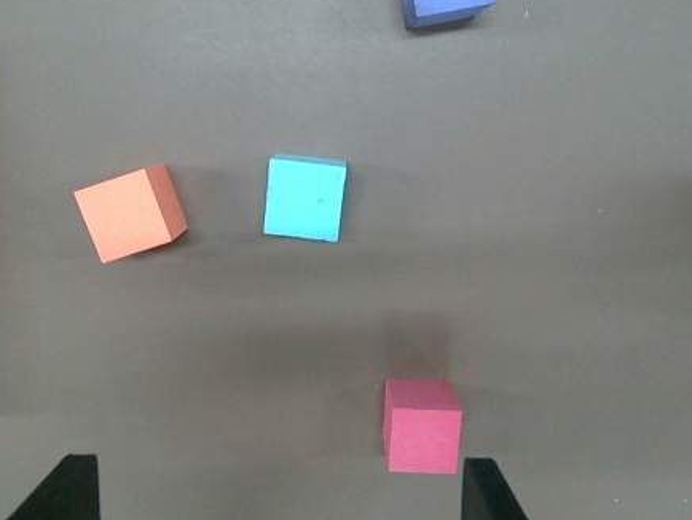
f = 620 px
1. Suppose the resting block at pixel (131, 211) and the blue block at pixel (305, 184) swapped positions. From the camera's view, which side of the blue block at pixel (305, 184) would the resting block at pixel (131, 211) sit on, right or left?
right
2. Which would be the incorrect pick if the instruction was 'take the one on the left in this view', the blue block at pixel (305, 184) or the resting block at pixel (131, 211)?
the blue block
